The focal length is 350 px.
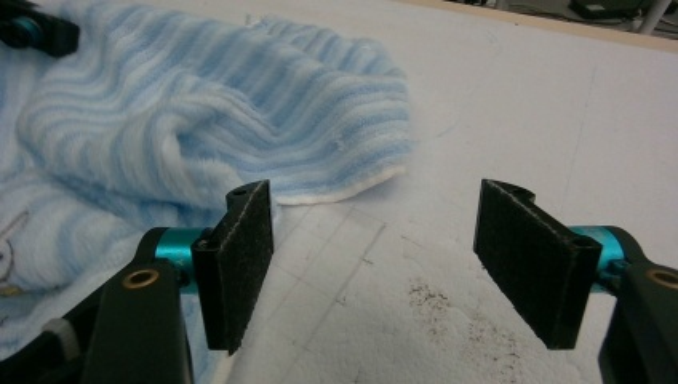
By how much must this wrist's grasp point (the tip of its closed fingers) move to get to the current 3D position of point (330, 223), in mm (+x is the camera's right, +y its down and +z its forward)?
(-13, 10, 68)

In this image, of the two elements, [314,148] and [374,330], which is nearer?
[374,330]

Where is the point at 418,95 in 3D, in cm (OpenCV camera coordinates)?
(5.8, -7.0, 25.2)

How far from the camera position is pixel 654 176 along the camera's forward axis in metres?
0.189

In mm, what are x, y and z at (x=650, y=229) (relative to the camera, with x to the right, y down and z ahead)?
(151, 18, 167)

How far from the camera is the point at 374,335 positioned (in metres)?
0.142

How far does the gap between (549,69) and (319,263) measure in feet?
0.772

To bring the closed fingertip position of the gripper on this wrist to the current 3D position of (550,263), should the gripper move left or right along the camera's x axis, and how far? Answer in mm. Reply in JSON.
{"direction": "right", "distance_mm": 34}

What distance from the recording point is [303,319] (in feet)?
0.484

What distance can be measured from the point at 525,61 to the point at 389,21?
0.431 ft

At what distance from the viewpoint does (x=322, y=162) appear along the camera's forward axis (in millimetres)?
198

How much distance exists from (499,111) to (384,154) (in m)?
0.103

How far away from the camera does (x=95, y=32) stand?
223 millimetres

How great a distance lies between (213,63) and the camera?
0.224 m

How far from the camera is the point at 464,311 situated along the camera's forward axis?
0.146 meters

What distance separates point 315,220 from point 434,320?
0.075m

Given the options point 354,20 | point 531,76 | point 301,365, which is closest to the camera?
point 301,365

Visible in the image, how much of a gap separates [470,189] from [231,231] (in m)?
0.148

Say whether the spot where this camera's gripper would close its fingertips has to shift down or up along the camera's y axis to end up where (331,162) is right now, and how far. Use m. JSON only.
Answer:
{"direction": "up", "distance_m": 0.023}

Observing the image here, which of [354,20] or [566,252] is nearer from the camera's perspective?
[566,252]

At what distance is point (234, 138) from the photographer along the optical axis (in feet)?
0.657

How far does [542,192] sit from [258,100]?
6.84 inches

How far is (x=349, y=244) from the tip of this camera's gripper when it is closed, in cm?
6.2

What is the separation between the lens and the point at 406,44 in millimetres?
303

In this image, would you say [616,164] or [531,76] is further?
[531,76]

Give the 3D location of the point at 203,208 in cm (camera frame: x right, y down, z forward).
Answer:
(-6.9, 0.9, 17.9)

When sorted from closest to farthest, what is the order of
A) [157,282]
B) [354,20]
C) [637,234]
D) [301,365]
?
[157,282] → [301,365] → [637,234] → [354,20]
